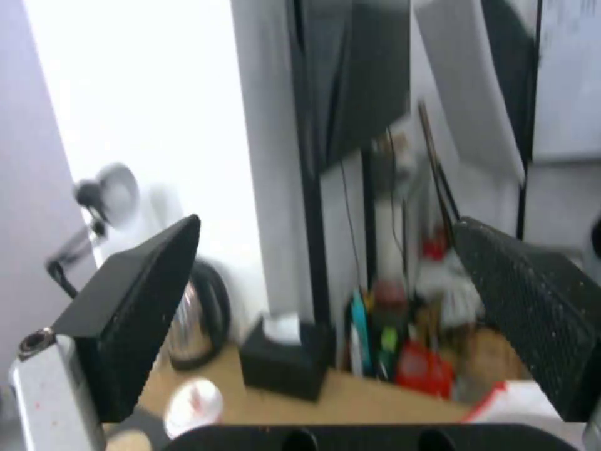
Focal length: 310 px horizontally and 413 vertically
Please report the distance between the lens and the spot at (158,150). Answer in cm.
87.9cm.

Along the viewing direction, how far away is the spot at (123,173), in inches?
31.7in.

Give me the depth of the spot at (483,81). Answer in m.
1.029m.

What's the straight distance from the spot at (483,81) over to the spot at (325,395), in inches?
36.5in.

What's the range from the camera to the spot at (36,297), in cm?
112.3cm.

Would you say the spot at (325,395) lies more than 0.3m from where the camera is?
Yep.

